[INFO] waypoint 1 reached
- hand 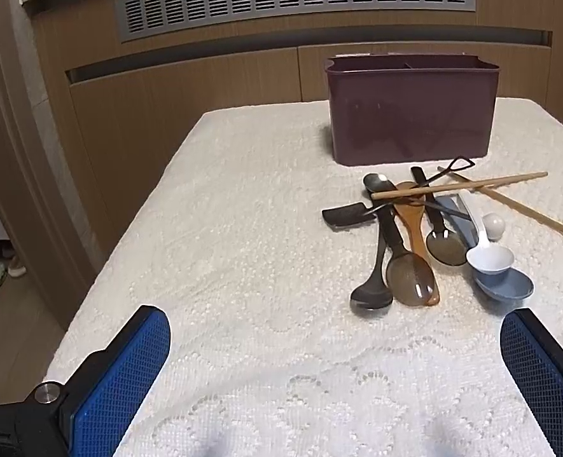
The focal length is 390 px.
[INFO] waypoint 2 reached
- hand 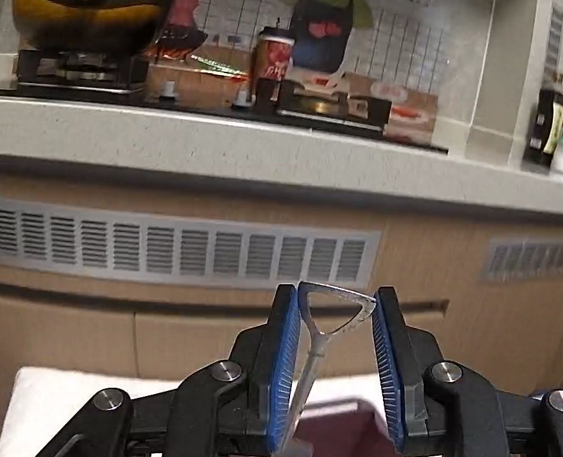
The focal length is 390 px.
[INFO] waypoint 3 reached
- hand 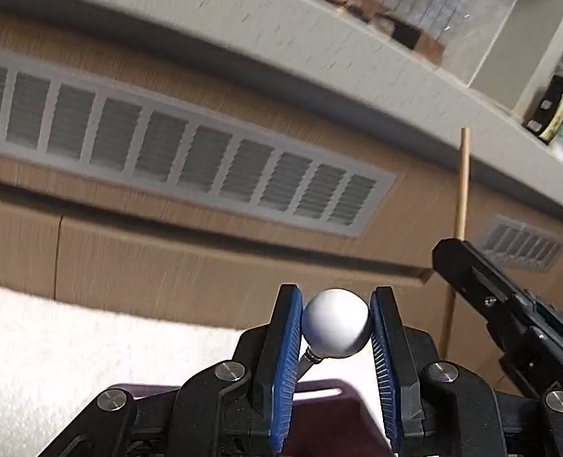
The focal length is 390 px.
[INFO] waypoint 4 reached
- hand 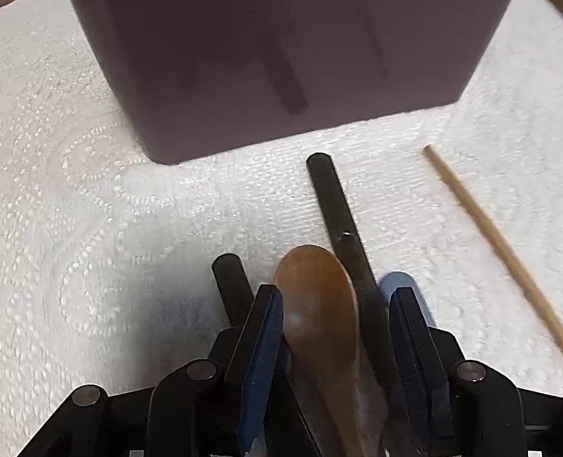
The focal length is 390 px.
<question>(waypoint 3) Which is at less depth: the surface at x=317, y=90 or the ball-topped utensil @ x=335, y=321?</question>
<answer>The ball-topped utensil @ x=335, y=321.</answer>
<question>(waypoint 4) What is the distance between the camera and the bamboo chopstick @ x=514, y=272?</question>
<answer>Approximately 15.6 centimeters.</answer>
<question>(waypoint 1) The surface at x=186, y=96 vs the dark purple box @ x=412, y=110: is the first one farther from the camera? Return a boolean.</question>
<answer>True</answer>
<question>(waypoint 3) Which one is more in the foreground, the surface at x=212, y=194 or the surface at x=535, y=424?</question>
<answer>The surface at x=535, y=424, by the look of it.</answer>
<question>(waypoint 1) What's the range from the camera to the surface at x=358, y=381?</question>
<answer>It's roughly 20.7 centimeters from the lens.</answer>
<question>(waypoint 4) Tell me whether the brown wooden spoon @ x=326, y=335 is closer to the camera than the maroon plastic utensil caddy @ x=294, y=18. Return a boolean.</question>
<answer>False</answer>
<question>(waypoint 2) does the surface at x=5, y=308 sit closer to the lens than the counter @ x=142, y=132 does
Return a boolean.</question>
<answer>False</answer>
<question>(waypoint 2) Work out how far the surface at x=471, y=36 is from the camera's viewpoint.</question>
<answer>Close to 97.6 centimeters.</answer>
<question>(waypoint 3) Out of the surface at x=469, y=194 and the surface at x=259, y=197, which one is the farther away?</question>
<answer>It's the surface at x=469, y=194.</answer>
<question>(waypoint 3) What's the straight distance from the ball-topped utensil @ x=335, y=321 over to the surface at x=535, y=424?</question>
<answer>Around 6.2 centimeters, point to point.</answer>
